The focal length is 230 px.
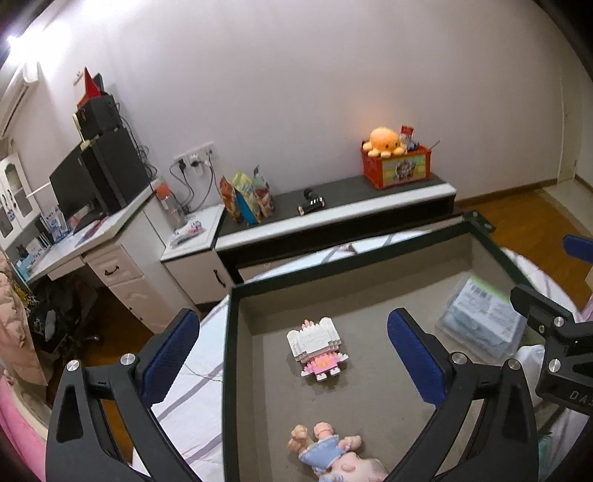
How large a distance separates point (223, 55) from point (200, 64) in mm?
120

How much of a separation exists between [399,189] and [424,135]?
454 mm

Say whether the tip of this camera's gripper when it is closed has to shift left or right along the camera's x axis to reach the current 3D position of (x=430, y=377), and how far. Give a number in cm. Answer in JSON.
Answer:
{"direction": "right", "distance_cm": 5.1}

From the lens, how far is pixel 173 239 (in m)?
1.053

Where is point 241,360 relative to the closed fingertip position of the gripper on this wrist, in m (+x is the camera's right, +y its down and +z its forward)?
(-0.044, 0.069, 0.051)

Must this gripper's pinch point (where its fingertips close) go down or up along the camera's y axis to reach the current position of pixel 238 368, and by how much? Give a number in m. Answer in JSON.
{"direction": "down", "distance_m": 0.070}

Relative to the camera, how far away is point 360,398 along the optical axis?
0.498 ft

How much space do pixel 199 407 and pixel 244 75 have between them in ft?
3.871

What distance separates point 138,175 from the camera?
3.108 ft

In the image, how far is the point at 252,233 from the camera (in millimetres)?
984

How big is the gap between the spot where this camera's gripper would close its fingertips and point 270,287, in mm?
93

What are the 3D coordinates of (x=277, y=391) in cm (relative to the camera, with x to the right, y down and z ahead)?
(-1.3, 13.3, 17.5)

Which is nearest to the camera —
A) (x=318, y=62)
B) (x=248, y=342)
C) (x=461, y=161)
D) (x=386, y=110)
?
(x=248, y=342)

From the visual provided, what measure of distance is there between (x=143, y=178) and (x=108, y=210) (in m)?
0.262

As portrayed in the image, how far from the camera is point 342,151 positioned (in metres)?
1.113

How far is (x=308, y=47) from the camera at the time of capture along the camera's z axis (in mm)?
778

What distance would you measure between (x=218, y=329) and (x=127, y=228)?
829 millimetres

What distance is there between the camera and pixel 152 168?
1065mm

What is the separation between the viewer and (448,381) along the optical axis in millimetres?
53

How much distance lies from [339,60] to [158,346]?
1.224 metres

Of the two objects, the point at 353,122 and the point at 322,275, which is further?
the point at 353,122

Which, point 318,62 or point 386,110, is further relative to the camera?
point 386,110

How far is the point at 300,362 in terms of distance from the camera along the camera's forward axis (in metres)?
0.194

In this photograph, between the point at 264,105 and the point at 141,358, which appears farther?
the point at 264,105

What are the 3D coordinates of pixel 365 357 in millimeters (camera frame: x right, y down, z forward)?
(67, 103, 181)

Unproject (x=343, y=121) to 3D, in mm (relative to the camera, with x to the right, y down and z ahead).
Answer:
(266, -619, 1018)

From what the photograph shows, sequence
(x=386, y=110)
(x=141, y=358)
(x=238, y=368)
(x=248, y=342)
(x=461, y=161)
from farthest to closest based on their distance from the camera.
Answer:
(x=461, y=161) → (x=386, y=110) → (x=248, y=342) → (x=238, y=368) → (x=141, y=358)
